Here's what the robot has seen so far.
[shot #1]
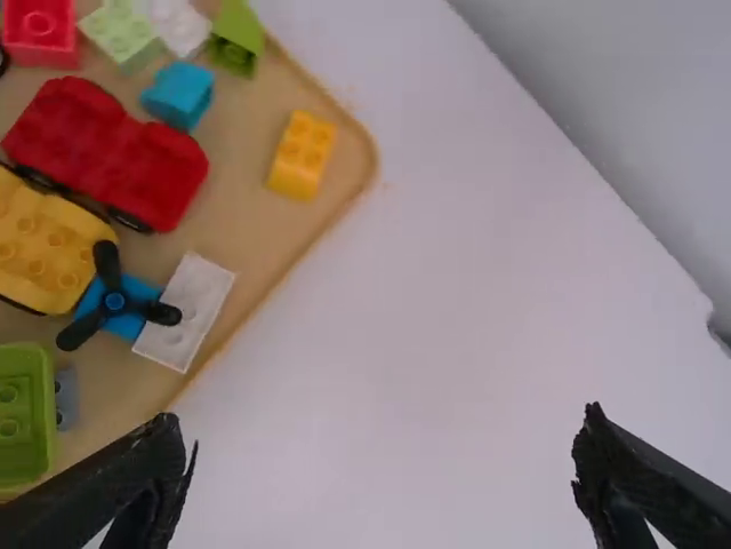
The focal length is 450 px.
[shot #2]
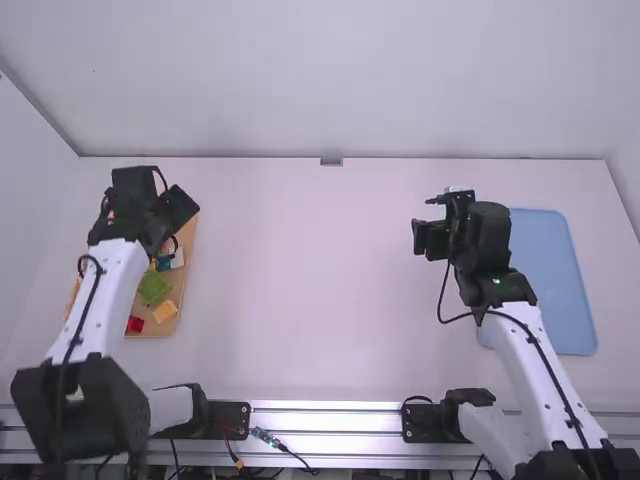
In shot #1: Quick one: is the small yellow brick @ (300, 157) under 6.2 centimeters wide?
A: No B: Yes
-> B
